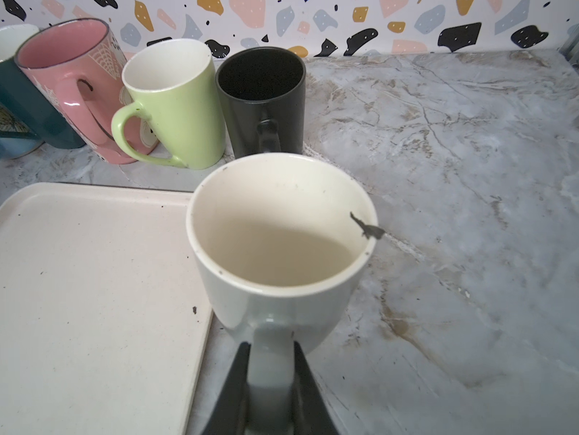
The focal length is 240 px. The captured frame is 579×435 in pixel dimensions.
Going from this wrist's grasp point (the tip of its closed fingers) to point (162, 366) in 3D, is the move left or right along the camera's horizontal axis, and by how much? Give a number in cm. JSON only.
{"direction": "left", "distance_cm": 9.0}

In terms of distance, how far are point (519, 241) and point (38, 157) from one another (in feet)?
1.83

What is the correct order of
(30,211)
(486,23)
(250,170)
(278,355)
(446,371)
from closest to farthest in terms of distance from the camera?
(278,355), (250,170), (446,371), (30,211), (486,23)

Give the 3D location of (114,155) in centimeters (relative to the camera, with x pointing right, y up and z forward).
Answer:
(-20.9, 6.9, 27.2)

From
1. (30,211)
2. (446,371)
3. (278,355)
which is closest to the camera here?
(278,355)

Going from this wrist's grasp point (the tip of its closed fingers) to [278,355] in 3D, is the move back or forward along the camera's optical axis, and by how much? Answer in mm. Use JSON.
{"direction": "back", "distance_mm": 19}

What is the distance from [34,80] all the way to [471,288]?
41.6 centimetres

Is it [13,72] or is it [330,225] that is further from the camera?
[13,72]

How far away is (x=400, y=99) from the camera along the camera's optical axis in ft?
1.11

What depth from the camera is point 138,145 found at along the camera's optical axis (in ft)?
0.91

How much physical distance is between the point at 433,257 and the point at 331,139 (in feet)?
0.54

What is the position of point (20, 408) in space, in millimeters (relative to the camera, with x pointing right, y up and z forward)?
(-204, -135, 168)

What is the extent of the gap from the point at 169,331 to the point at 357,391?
15.1 cm

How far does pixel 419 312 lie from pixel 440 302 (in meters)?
0.02

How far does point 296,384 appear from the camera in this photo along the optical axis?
7.1cm

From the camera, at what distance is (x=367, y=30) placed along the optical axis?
40.4cm

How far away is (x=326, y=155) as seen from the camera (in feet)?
0.96

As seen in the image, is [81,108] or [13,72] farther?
[13,72]

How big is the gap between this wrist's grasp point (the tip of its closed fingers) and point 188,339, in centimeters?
12.8

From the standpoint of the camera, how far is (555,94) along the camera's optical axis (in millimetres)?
335

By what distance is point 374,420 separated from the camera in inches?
6.76

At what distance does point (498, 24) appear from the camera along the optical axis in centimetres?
39.4

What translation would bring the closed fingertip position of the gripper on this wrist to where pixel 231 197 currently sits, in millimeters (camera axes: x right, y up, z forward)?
(-21, 59, 29)

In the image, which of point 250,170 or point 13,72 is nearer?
point 250,170

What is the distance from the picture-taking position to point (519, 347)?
0.19 metres

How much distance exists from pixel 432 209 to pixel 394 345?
130 mm

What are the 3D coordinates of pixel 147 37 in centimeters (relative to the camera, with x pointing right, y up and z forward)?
(-25.8, 30.5, 41.7)
